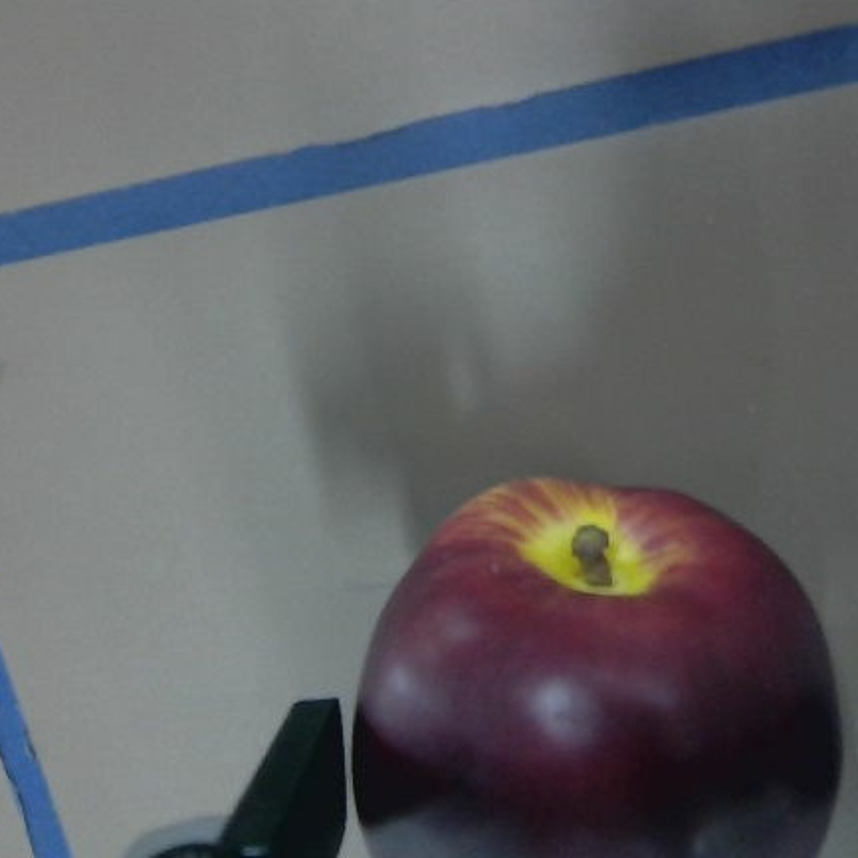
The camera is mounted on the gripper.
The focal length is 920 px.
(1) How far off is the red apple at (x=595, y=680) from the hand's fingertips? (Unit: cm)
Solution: 3.8
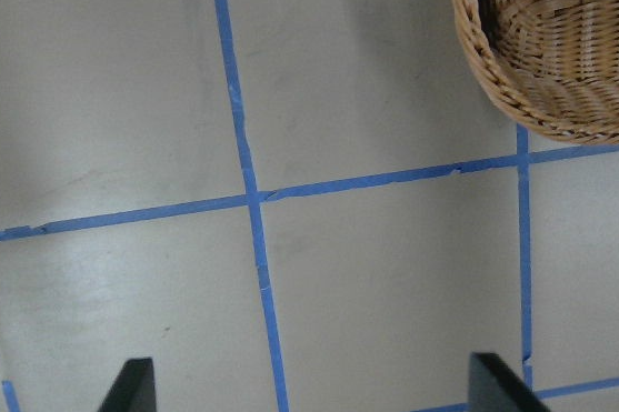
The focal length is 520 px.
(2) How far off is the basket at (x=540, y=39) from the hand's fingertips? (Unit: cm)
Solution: 37.3
